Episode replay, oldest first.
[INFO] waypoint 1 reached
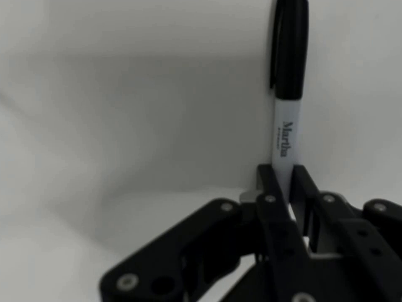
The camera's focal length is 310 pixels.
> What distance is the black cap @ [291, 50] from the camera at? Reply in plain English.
0.137 m, roughly.
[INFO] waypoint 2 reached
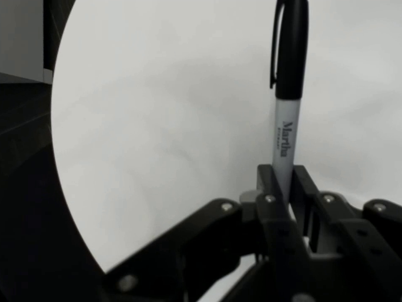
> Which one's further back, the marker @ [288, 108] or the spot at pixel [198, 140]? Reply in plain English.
I'd go with the spot at pixel [198, 140].
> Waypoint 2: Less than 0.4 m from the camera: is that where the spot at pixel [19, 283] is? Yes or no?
no
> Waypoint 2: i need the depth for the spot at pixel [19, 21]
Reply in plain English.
1.097 m, roughly.
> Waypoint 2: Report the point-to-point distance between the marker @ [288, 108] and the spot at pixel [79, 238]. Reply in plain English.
Just about 0.705 m.
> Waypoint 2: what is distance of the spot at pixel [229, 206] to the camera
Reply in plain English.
Roughly 0.120 m.
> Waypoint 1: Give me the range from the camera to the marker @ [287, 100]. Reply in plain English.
Depth: 0.145 m.
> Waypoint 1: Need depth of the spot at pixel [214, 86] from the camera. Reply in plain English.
0.153 m from the camera.
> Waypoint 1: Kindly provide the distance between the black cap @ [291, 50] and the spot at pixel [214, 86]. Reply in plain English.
roughly 0.040 m
